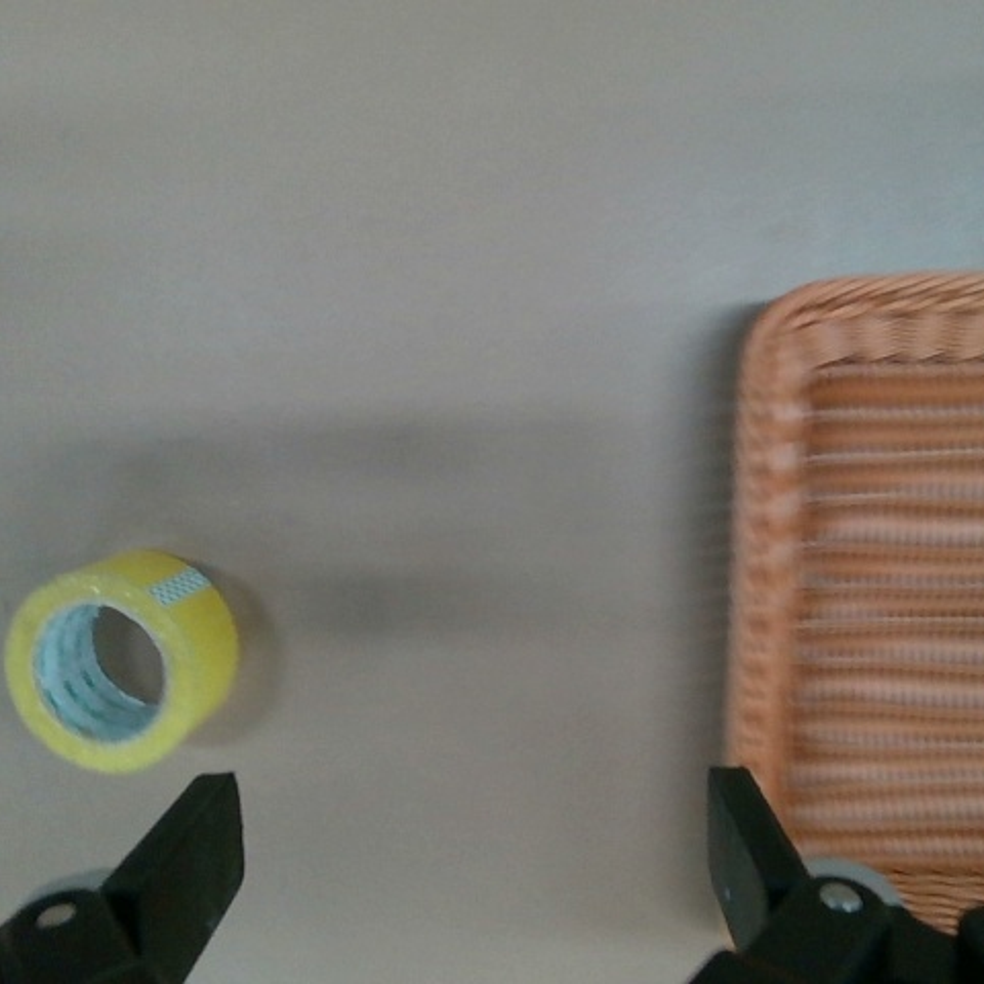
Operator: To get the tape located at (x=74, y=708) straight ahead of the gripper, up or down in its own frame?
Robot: down
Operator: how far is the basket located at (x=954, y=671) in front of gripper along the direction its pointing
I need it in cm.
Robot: 23.1 centimetres
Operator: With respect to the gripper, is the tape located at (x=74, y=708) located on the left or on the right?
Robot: left
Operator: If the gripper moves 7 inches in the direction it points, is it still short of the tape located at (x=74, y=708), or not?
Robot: yes
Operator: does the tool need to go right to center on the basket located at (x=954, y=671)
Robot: yes
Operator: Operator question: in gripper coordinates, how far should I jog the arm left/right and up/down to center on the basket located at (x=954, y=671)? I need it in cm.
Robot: 23.1 centimetres to the right, 5.8 centimetres down
